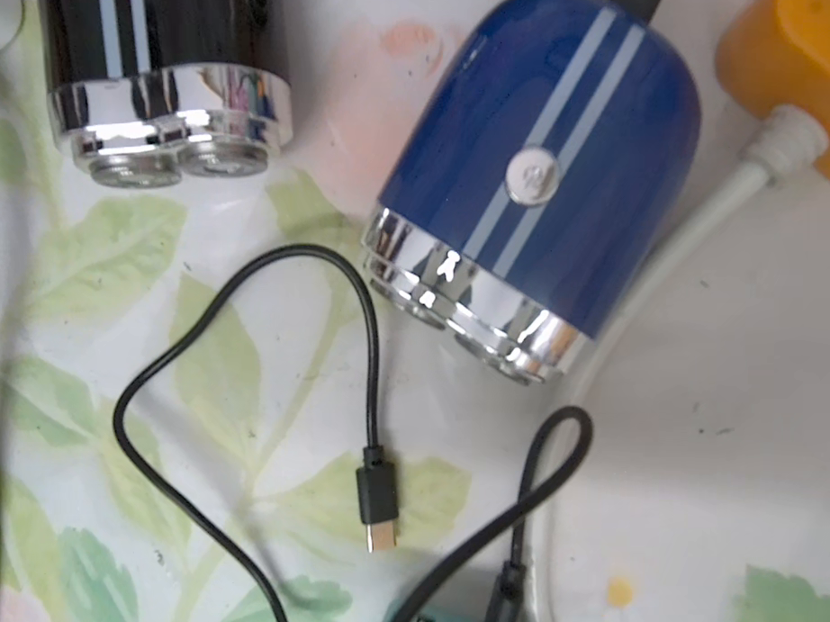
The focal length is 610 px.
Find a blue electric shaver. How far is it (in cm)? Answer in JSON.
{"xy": [533, 184], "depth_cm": 11.9}
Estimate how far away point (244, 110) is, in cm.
13.2
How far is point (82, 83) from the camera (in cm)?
13.3
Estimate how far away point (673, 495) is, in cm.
15.4
